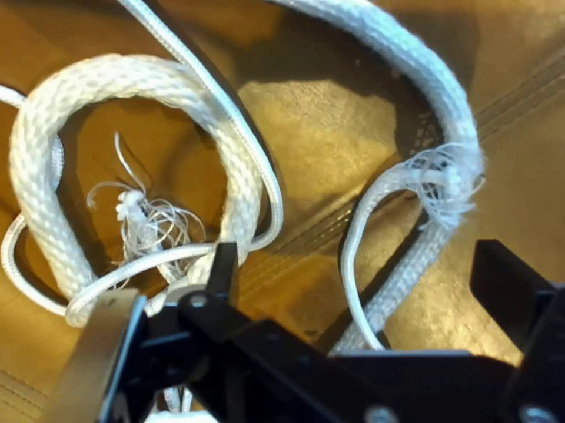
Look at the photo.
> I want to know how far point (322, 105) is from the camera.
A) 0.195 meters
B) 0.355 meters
A) 0.195 meters
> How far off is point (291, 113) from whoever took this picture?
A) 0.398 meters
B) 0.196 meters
B) 0.196 meters
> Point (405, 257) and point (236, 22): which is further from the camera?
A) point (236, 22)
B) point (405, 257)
B) point (405, 257)
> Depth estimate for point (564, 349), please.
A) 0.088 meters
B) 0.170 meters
A) 0.088 meters
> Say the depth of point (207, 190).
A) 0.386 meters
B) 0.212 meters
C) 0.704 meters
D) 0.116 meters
B) 0.212 meters
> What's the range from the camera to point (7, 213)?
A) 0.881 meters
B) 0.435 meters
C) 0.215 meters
C) 0.215 meters
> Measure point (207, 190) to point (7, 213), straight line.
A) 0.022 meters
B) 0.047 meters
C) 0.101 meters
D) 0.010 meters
C) 0.101 meters
